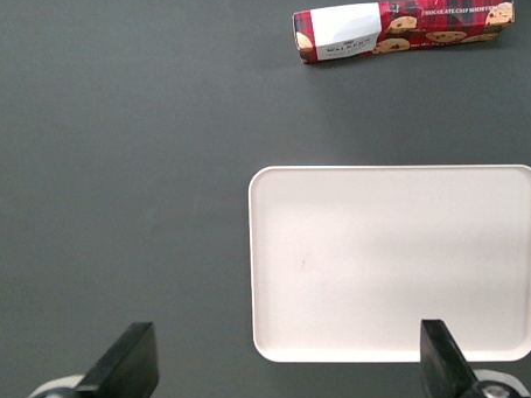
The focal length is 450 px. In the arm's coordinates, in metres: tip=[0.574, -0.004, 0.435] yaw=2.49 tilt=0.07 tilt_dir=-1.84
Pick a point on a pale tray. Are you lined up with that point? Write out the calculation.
Pale tray: at (397, 263)
Where the gripper would land: (316, 186)
Gap right in the image ~ 0.105 m
Gap up in the image ~ -0.101 m
Image right, in the arm's axes = (cos(yaw), sin(yaw)) = (cos(2.49), sin(2.49)) = (-0.795, 0.606)
Image up, in the arm's axes = (-sin(yaw), cos(yaw)) = (-0.606, -0.795)
Move = gap right * image right + gap up * image up = 0.105 * (-0.795, 0.606) + (-0.101) * (-0.606, -0.795) = (-0.022, 0.144) m
Goal = tip + move = (0.574, -0.004) + (-0.022, 0.144) = (0.552, 0.140) m
Length of the move = sqrt((-0.022)**2 + 0.144**2) = 0.146 m
Lined up (within 0.02 m)? 0.146 >= 0.02, so no
